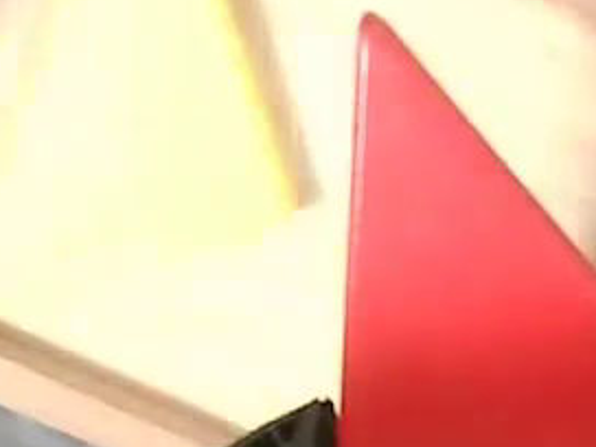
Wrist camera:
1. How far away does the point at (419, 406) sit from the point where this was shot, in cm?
10.8 cm.
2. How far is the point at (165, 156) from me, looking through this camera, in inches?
6.9 in.
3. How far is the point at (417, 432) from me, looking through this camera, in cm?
11.0 cm.
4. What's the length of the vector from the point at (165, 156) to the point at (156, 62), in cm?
1.6 cm.
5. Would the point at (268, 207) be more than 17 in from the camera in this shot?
No.
